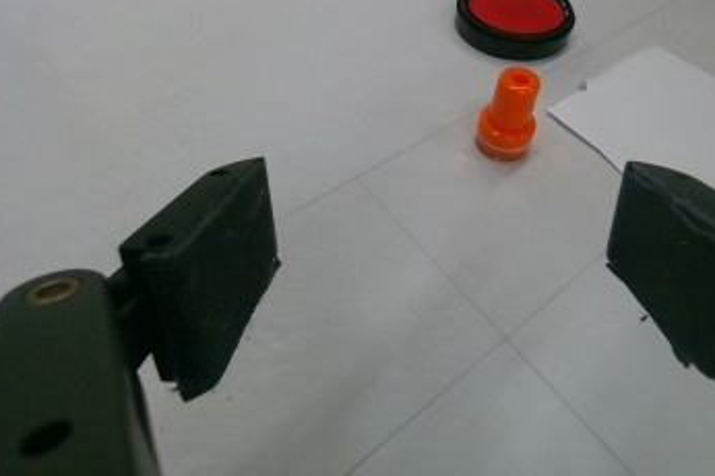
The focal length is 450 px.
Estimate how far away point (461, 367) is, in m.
0.15
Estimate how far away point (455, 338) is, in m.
0.15
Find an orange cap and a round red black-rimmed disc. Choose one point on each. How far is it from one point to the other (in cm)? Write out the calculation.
Orange cap: at (505, 125), depth ≈ 19.0 cm
Round red black-rimmed disc: at (515, 15), depth ≈ 24.9 cm
Difference across the image ≈ 7.7 cm
Depth difference = 24.9 - 19.0 = 5.9 cm
Total distance = √(difference across the image² + depth difference²) = √(7.7² + 5.9²) = 9.7 cm
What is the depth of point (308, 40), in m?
0.24
